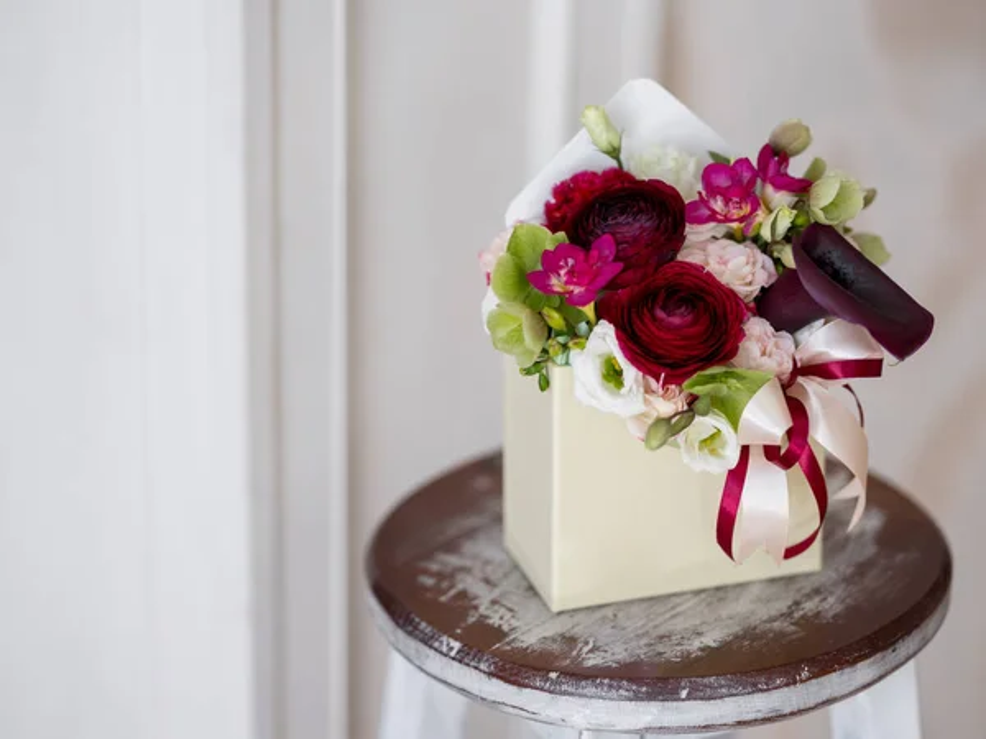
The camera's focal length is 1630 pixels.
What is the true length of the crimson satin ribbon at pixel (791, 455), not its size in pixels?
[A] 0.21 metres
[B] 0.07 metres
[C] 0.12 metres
[C]
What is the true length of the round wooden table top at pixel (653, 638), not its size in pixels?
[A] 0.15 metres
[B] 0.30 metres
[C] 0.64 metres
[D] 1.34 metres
[B]
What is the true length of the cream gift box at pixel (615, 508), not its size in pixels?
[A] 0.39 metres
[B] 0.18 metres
[B]
